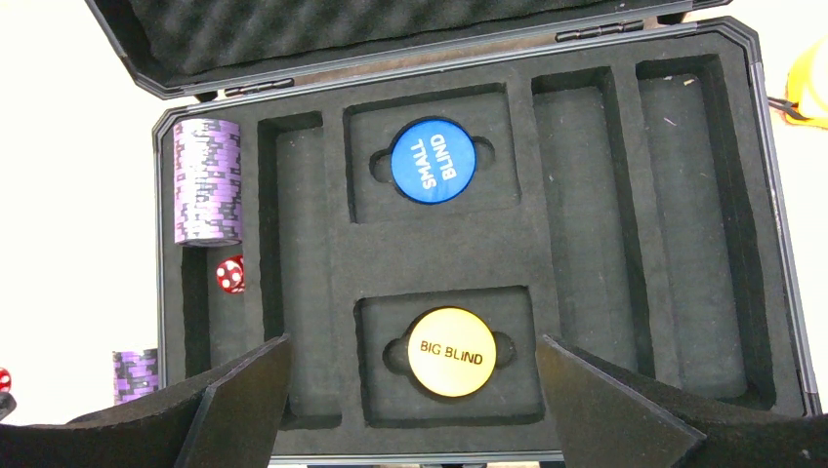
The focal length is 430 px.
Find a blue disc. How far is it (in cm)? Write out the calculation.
Position in the image: (433, 155)
Edges: (403, 191), (463, 131)
Size in pixels = sqrt((463 - 403)^2 + (191 - 131)^2) = 85 px
Real size ≈ 4.9 cm
Distance from the camera = focal length * real size / size in pixels = 430 * 4.9 / 85 = 24.8 cm
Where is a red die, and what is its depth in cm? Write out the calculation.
Position in the image: (231, 267)
Edges: (229, 257), (229, 292)
Size in pixels = 292 - 257 = 35 px
Real size ≈ 2.0 cm
Distance from the camera = focal length * real size / size in pixels = 430 * 2.0 / 35 = 24.6 cm
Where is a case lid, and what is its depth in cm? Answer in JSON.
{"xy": [202, 46], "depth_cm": 24.7}
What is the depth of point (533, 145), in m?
0.217
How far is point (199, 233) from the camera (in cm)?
22.7
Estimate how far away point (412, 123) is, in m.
0.243
